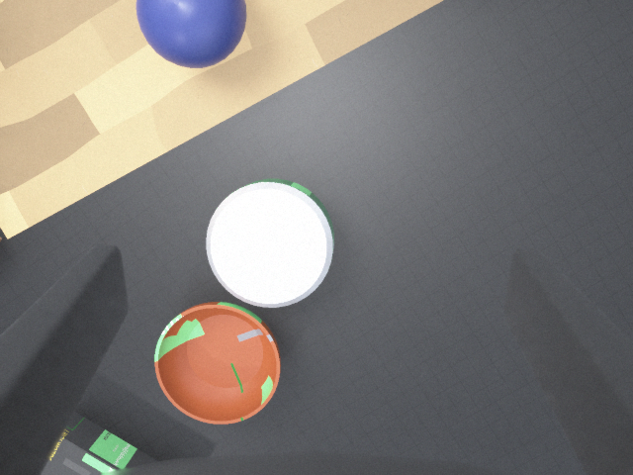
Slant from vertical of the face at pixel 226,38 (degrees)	24 deg
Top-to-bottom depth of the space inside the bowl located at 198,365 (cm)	2.6 cm
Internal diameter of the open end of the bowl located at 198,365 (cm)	8.3 cm
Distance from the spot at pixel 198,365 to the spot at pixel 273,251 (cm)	11.5 cm
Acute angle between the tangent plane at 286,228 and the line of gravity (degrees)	90 deg
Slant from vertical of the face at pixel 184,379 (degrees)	40 deg
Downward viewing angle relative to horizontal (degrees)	79 deg
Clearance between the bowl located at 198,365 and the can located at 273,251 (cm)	0.6 cm
